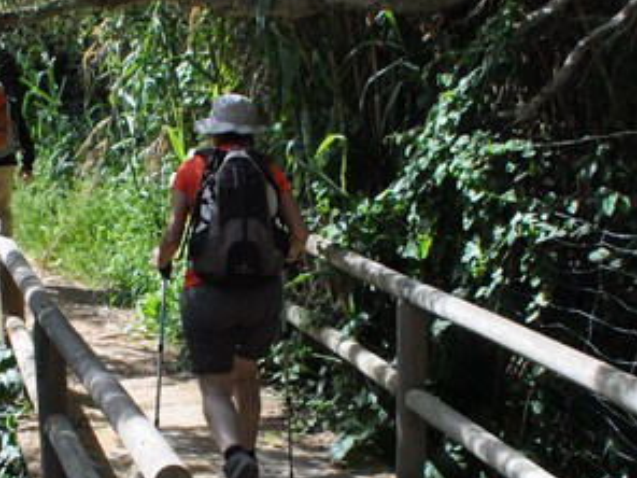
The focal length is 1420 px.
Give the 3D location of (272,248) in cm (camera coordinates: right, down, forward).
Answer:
(-17, 4, 531)

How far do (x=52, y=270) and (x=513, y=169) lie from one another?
6331 millimetres

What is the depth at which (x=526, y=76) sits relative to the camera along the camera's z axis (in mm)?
6823

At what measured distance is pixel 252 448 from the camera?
5472 millimetres

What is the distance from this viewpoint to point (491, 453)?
4.81m

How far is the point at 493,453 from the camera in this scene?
480cm

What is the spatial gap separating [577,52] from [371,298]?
165 cm

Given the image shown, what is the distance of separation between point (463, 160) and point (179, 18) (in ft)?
10.0

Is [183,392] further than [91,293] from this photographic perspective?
No

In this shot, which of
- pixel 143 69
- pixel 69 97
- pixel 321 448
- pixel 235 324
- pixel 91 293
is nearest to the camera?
pixel 235 324

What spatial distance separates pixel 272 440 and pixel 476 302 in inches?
47.2

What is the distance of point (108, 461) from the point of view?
603 centimetres

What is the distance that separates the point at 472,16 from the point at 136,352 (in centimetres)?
319

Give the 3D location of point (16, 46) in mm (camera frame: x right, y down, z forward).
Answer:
(-2503, -1596, 11642)

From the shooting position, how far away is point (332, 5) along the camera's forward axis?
7.05 meters

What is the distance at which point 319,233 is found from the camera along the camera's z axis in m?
6.81

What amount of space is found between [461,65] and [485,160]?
1.83ft

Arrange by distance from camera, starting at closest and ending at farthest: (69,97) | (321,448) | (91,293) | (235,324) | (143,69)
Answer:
1. (235,324)
2. (321,448)
3. (143,69)
4. (91,293)
5. (69,97)

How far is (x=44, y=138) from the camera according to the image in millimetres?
14142

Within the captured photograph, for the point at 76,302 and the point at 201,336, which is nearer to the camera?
the point at 201,336

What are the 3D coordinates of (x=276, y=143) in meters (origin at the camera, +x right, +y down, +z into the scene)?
(-0.22, -0.50, 7.42)

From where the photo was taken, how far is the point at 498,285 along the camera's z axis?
5.92 meters

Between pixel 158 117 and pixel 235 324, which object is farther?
pixel 158 117
